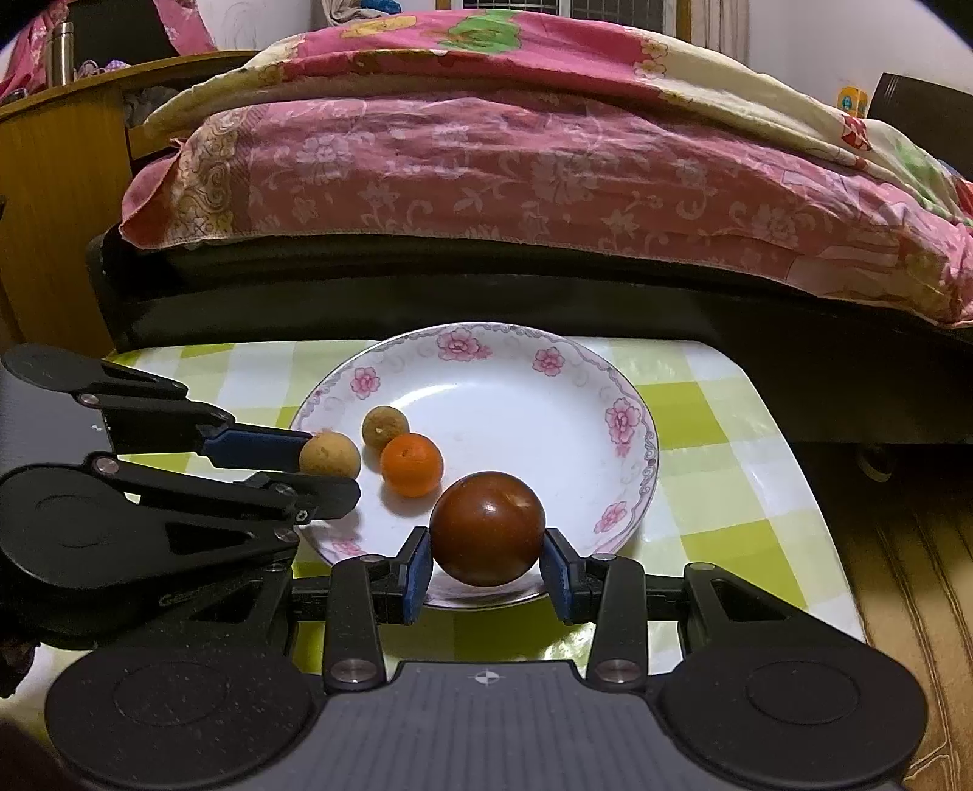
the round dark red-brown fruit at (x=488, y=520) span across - 4 cm
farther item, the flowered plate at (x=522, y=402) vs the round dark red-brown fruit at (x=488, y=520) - the flowered plate
